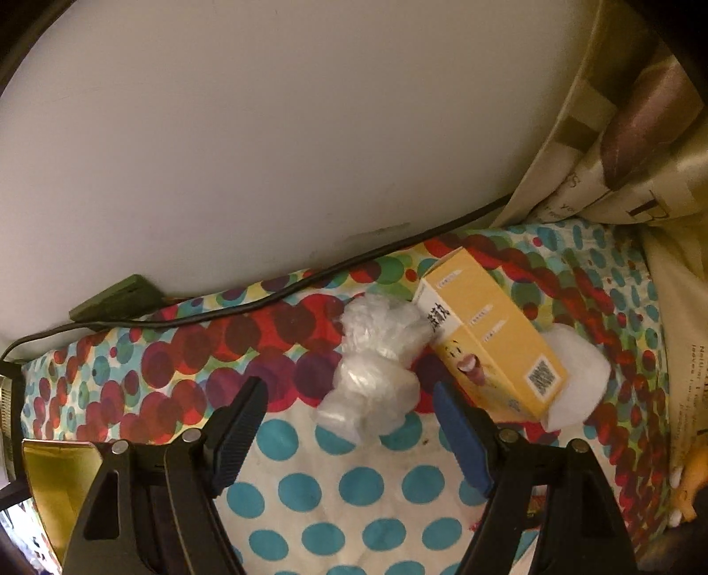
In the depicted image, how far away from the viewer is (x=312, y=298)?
0.166m

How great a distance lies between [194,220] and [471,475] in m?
0.170

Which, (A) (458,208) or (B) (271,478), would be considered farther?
(A) (458,208)

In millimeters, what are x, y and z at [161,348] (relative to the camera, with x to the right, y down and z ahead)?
(-130, 30, 154)

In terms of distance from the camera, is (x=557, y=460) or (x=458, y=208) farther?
(x=458, y=208)

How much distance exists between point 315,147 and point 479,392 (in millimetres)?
147

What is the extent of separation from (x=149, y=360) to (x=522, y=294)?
266 millimetres

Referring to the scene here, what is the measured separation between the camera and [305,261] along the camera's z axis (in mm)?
183

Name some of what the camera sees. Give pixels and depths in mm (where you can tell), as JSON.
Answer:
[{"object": "dark flat adapter", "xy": [115, 301], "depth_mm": 147}, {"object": "polka-dot tablecloth", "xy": [310, 487], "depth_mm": 124}, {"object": "long yellow cardboard box", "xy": [489, 343], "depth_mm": 103}, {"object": "gold metal tray", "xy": [58, 482]}, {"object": "white wall", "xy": [266, 133], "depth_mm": 98}, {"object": "black cable", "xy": [264, 301]}]

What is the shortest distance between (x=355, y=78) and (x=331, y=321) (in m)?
0.129

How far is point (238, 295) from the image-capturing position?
16.9cm

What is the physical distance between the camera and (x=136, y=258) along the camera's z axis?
13.1cm

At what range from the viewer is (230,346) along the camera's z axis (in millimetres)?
155

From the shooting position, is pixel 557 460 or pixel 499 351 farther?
pixel 499 351

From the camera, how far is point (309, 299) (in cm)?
16.6

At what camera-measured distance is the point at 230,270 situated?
0.172 meters

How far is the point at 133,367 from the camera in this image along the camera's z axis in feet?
0.485

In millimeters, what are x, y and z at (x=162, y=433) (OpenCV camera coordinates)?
(-122, 83, 132)
